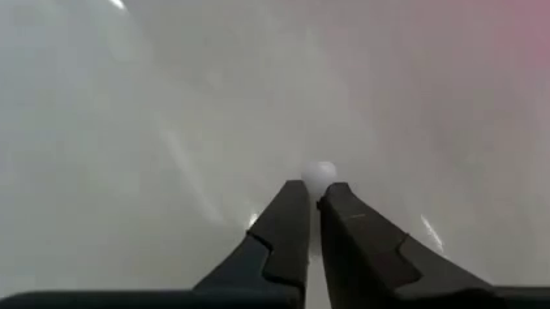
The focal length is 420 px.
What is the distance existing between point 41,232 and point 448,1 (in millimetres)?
157

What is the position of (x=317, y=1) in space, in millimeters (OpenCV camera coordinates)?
(15, -52, 142)

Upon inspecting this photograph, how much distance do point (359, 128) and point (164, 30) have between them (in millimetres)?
76

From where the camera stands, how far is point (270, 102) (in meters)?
0.140

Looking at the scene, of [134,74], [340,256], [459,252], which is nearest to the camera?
[340,256]

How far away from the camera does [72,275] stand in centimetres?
14.2

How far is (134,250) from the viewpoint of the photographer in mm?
140

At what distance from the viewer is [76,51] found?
152 mm

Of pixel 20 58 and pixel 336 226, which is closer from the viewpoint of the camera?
pixel 336 226

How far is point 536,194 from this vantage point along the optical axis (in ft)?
0.411

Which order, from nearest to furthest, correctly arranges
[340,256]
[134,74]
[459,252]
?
[340,256] < [459,252] < [134,74]

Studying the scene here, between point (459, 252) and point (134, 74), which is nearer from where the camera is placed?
point (459, 252)

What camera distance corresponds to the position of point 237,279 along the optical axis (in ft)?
0.202

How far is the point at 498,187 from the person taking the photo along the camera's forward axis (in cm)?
12.7

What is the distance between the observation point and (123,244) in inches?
5.54

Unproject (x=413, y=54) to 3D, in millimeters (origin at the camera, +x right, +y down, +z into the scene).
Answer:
(45, -33, 135)

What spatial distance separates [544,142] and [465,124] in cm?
2.4

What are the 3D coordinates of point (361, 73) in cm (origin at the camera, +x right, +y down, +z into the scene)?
(2.8, -2.7, 13.7)

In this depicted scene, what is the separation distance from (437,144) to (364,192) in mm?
27

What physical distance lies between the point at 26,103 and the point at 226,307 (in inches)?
5.81

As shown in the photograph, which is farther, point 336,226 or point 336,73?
point 336,73

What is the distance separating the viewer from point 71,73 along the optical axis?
0.151m

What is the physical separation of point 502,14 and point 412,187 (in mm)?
64
